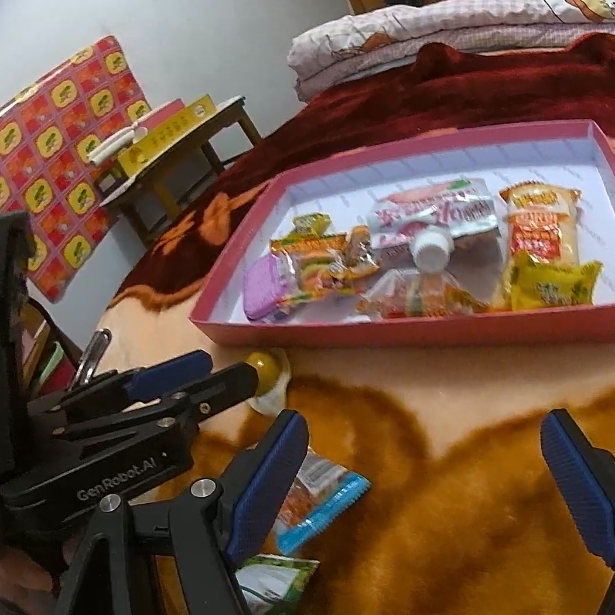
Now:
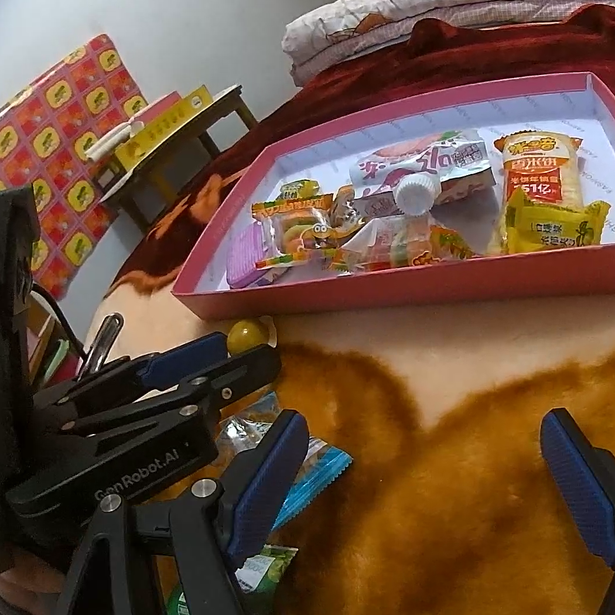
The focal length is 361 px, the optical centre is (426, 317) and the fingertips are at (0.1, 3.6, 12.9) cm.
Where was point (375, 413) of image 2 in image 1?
[388, 443]
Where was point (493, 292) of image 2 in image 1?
[495, 340]
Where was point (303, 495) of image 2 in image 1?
[326, 514]
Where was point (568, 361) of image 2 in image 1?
[559, 402]
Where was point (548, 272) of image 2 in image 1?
[545, 325]
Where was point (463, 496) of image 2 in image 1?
[465, 516]
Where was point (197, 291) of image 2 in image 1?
[214, 319]
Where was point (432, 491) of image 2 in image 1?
[439, 512]
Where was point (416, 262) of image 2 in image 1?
[430, 314]
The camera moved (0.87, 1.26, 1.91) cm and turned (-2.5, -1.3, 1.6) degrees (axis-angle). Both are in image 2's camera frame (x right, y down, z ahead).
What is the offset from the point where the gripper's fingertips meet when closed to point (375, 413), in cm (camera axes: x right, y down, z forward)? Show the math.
Match in image 1: (388, 443)
Lens distortion: small
Corrected for the turn = (388, 443) rotated by (2.5, 1.3, -1.6) degrees = (400, 426)
Parallax in x = 400 − 375 = 25 px
Pixels from centre = 400 − 426 = -26 px
Depth = (focal length × move right − pixels from centre × move ahead) ÷ parallax = (361 × 0.87 − (-26) × 1.91) ÷ 25 = (314.07 − (-49.66)) ÷ 25 = 363.73 ÷ 25 = 14.5 cm
Right of the camera = (x − centre x) × depth ÷ focal length = (375 − 426) × 14.5 ÷ 361 = -2.0 cm
Down from the camera = (y − centre y) × depth ÷ focal length = (413 − 317) × 14.5 ÷ 361 = 3.9 cm
From the fingertips = (right, down, depth) − fingertips = (-2.0, 3.9, 14.5) − (0.1, 3.6, 12.9) = (-2.1, 0.3, 1.6) cm
Between the fingers? no
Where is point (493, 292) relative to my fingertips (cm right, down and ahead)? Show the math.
Match in image 1: (495, 340)
Lens distortion: small
Corrected for the turn = (495, 340) rotated by (2.5, 1.3, -1.6) degrees = (504, 322)
Parallax in y = 322 − 292 = 30 px
Pixels from centre = 322 − 317 = 5 px
Depth = (focal length × move down − pixels from centre × move ahead) ÷ parallax = (361 × 1.26 − 5 × 1.91) ÷ 30 = (454.86 − 9.55) ÷ 30 = 445.31 ÷ 30 = 14.8 cm
Right of the camera = (x − centre x) × depth ÷ focal length = (493 − 426) × 14.8 ÷ 361 = 2.7 cm
Down from the camera = (y − centre y) × depth ÷ focal length = (292 − 317) × 14.8 ÷ 361 = -1.0 cm
From the fingertips = (right, down, depth) − fingertips = (2.7, -1.0, 14.8) − (0.1, 3.6, 12.9) = (2.6, -4.6, 1.9) cm
Between the fingers? no
